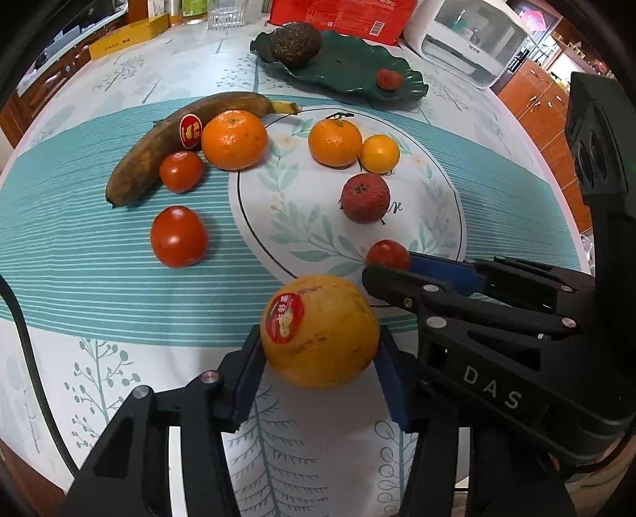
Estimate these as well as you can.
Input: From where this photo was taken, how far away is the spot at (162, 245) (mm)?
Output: approximately 108 millimetres
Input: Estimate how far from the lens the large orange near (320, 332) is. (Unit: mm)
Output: approximately 84 millimetres
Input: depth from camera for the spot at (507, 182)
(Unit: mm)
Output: approximately 253 millimetres
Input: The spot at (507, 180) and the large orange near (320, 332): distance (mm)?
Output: approximately 356 millimetres
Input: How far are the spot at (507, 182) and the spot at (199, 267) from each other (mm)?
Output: approximately 382 millimetres
